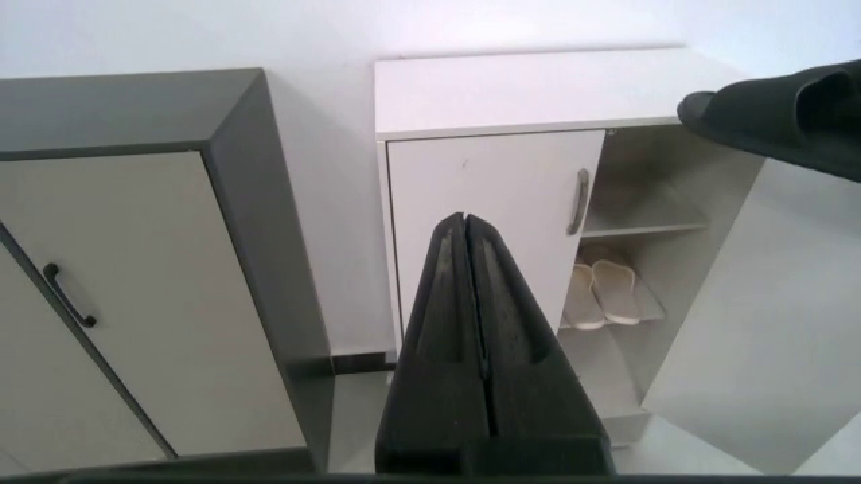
The white slipper near [614, 276] or the black handle near [51, 269], farther from camera?
A: the white slipper
B: the black handle
=> A
Could you tell me whether the white slipper near [614, 276] would fit into a gap 4 inches wide?
A: No
B: Yes
=> B
how far is the metal handle near [581, 195] from the white slipper near [614, 276] in real life
A: 7.1 inches
B: 13.5 inches
C: 25.5 inches
D: 3.8 inches
=> B
